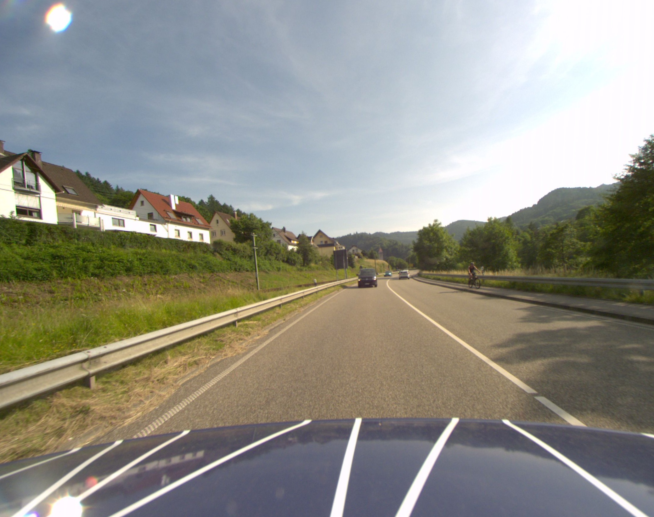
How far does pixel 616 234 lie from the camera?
688 inches

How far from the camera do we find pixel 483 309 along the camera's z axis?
34.7ft

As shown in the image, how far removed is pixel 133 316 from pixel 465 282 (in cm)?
1938

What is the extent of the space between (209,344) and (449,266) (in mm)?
56732

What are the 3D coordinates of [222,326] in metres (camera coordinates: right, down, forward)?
(-2.40, 1.61, 6.93)

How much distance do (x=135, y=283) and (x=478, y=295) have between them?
28029 millimetres

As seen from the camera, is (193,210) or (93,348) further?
(193,210)

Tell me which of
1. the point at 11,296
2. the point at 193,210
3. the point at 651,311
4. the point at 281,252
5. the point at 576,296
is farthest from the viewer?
the point at 193,210

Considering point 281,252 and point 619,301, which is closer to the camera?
point 619,301

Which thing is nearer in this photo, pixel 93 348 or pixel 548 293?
pixel 93 348

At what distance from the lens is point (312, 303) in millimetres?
15380

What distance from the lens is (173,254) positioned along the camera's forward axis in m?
35.4

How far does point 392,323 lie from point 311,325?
262 centimetres

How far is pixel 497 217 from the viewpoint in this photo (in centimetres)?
6319

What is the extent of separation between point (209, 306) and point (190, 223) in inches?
1999

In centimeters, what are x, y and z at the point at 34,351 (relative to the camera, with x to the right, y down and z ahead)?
(-443, 144, 487)

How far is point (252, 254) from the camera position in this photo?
47960 millimetres

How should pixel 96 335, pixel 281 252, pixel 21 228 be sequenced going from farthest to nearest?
pixel 281 252 → pixel 21 228 → pixel 96 335

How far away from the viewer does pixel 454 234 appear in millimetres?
58765

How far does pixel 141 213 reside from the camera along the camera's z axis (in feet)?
174

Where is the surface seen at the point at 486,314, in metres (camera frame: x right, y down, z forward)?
(5.59, 1.96, 9.36)

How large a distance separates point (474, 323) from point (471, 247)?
67727 millimetres

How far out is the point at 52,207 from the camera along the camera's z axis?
34.8 m
